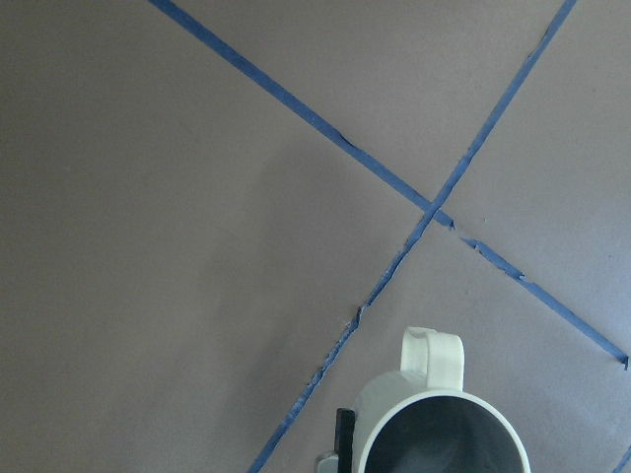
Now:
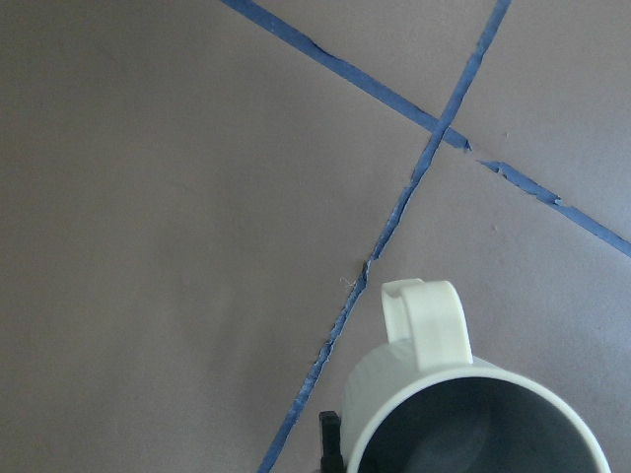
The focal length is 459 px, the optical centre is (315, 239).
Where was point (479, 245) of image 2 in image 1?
[454, 305]
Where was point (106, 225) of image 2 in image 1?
[165, 254]
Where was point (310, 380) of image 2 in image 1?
[302, 399]
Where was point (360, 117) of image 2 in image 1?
[370, 194]
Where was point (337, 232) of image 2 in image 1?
[341, 280]
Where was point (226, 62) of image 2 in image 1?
[274, 143]
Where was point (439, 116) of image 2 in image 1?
[432, 200]
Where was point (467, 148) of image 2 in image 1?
[452, 227]
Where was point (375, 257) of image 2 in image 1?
[368, 304]
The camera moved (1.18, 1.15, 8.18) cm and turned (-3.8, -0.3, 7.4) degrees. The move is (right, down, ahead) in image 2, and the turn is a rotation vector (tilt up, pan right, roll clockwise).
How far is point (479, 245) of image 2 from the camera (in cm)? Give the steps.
Match in image 1: (454, 305)
Lens distortion: small
Corrected for the turn = (454, 305) rotated by (3.8, 0.3, -7.4) degrees = (461, 256)
Disparity in x = 461 - 479 = -18 px
Pixels from centre = 461 - 315 = 146 px
Depth = (focal length * move right - pixels from centre * move ahead) / disparity = (459 * 1.18 - 146 * 8.18) / (-18) = (541.62 - 1194.28) / (-18) = -652.66 / (-18) = 36.3 cm
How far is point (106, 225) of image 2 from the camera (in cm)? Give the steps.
Match in image 1: (165, 254)
Lens distortion: small
Corrected for the turn = (165, 254) rotated by (3.8, 0.3, -7.4) degrees = (169, 243)
Disparity in x = 169 - 106 = 63 px
Pixels from centre = 169 - 315 = -146 px
Depth = (focal length * move right - pixels from centre * move ahead) / disparity = (459 * 1.18 - (-146) * 8.18) / 63 = (541.62 - (-1194.28)) / 63 = 1735.9 / 63 = 27.6 cm
